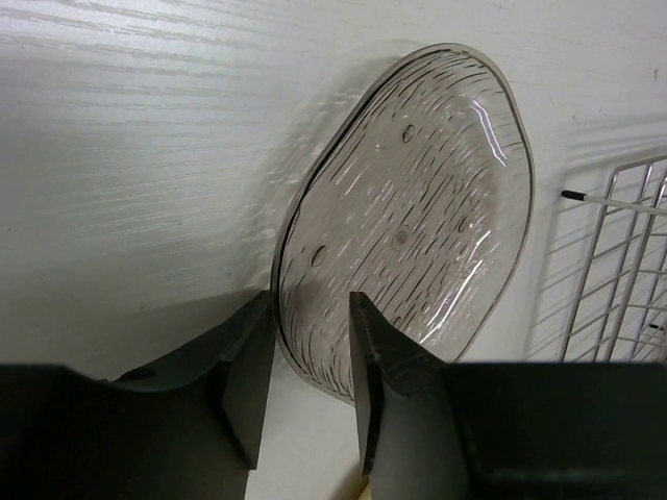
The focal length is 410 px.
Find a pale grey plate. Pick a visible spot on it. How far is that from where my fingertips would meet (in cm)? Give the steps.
Where the fingertips would meet: at (310, 300), depth ≈ 14.9 cm
Pale grey plate: at (417, 197), depth ≈ 18.5 cm
Forward = object depth - fingertip depth = 18.5 - 14.9 = 3.6 cm
Right of the fingertips ≈ 4.7 cm
Down from the fingertips ≈ -4.2 cm
Distance = √(forward² + right² + down²) = √(3.6² + 4.7² + (-4.2)²) = 7.3 cm
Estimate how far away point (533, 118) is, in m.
0.224
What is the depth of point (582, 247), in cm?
32.6
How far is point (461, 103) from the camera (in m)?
0.183
